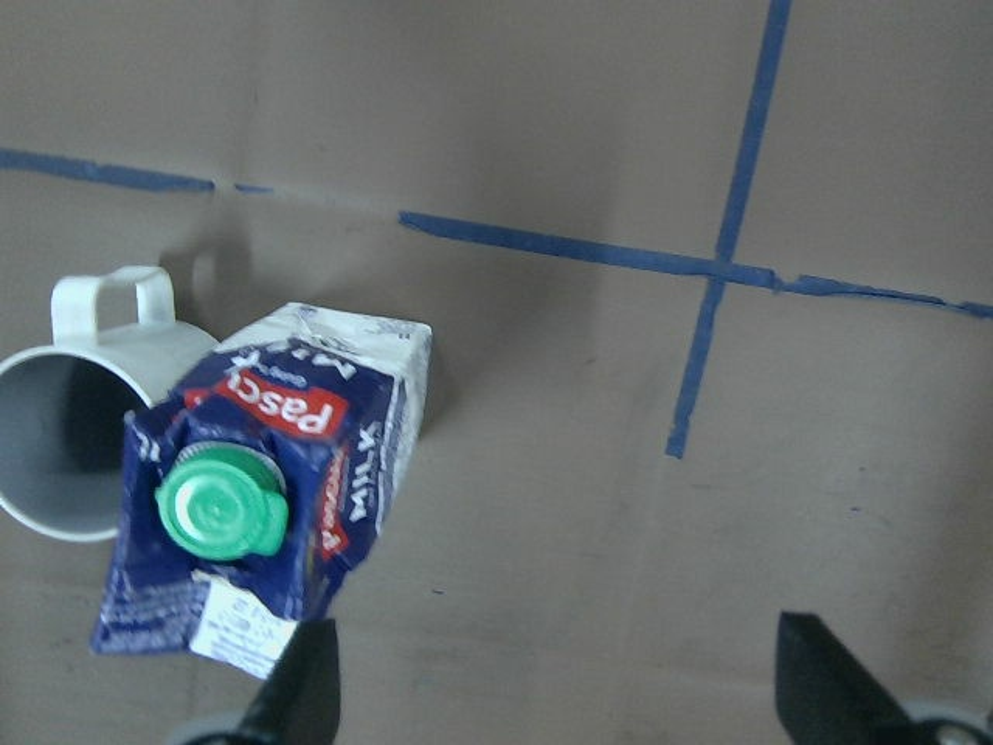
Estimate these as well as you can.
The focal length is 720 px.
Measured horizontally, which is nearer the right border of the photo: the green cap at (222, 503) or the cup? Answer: the green cap
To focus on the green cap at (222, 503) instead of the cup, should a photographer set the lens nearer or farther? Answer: nearer
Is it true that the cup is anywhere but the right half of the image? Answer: yes
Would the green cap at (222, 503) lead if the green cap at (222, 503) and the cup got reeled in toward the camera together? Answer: yes
